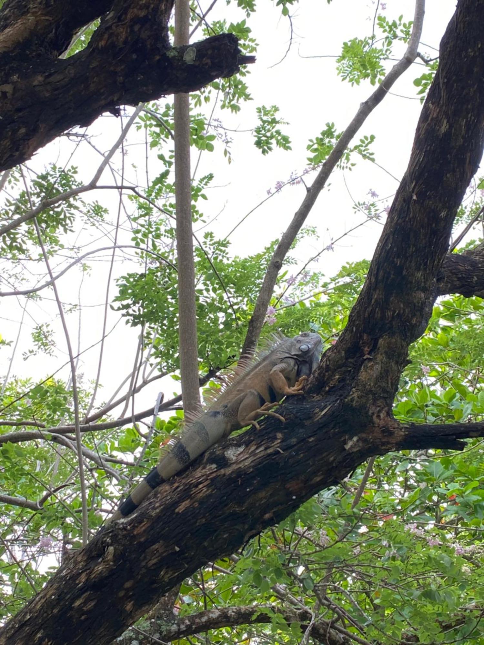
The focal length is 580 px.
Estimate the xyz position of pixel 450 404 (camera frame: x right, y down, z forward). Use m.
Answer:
(1.52, 0.60, 4.21)

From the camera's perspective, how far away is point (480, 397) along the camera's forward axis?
409 centimetres

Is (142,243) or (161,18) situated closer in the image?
(161,18)

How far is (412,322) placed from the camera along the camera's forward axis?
8.90 feet

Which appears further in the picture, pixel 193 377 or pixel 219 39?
pixel 193 377

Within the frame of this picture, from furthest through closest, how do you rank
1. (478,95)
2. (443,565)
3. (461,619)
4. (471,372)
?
(471,372) → (461,619) → (443,565) → (478,95)

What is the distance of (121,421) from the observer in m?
5.16

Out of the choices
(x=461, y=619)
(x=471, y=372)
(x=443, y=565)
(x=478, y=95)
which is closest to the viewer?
(x=478, y=95)

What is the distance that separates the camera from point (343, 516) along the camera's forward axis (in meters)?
3.34

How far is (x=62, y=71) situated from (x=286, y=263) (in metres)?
3.63

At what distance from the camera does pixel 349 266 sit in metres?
5.92

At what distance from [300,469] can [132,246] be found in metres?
2.25

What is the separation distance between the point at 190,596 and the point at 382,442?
2717 millimetres

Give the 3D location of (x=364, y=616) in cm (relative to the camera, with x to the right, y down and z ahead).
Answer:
(79, 189, 371)

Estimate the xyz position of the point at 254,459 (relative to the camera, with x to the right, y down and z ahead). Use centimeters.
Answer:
(6, 63, 264)

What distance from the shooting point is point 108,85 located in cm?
260

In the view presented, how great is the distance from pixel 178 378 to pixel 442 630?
118 inches

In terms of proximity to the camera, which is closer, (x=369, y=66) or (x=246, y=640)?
(x=246, y=640)

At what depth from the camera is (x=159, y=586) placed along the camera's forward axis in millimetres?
2688

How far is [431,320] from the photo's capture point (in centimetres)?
538

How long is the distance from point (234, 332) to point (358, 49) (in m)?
2.87

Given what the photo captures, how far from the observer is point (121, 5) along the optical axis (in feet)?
8.48

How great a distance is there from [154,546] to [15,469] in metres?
2.17
